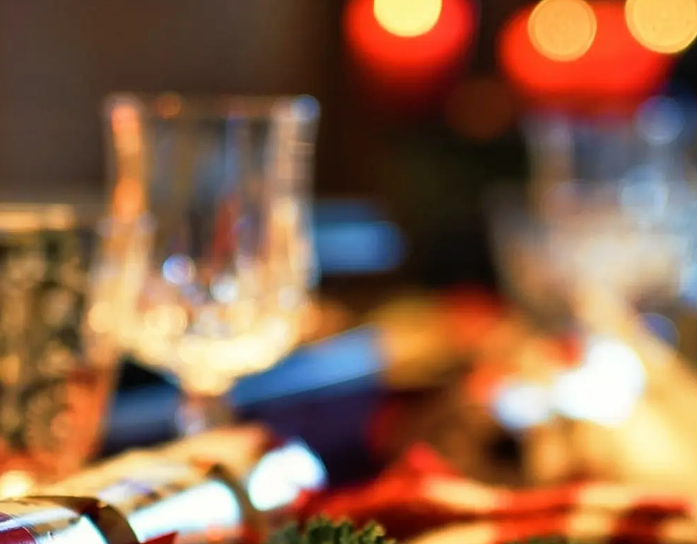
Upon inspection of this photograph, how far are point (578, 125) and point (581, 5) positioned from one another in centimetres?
120

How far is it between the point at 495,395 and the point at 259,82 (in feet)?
16.9

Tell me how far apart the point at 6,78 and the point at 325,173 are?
1937 mm

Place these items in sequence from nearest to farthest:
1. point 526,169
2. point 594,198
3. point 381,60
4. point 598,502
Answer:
point 598,502, point 594,198, point 381,60, point 526,169

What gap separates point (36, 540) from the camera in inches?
18.1

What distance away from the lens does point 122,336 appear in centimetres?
90

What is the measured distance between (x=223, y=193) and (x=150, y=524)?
1.33 feet

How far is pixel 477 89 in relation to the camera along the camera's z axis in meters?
4.67

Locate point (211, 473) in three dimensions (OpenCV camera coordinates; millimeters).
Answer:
(-49, 73, 574)

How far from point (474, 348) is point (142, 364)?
711mm

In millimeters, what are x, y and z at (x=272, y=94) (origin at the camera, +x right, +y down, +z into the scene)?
(-288, -680, 6181)

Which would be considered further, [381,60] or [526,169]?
[526,169]

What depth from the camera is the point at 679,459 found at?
0.97 metres

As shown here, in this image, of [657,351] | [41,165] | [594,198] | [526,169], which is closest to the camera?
[657,351]

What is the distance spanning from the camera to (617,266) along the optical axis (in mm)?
1602

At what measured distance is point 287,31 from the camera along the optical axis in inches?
240

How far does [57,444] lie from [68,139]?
14.1 ft

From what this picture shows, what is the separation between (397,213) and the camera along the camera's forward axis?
3.08 metres

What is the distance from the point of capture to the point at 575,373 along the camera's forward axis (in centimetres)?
114

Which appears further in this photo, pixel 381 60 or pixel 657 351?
pixel 381 60

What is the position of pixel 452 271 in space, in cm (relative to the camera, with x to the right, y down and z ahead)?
(19, 0, 293)

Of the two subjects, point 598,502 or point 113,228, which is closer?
point 598,502

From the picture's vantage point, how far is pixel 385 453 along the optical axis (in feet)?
3.89
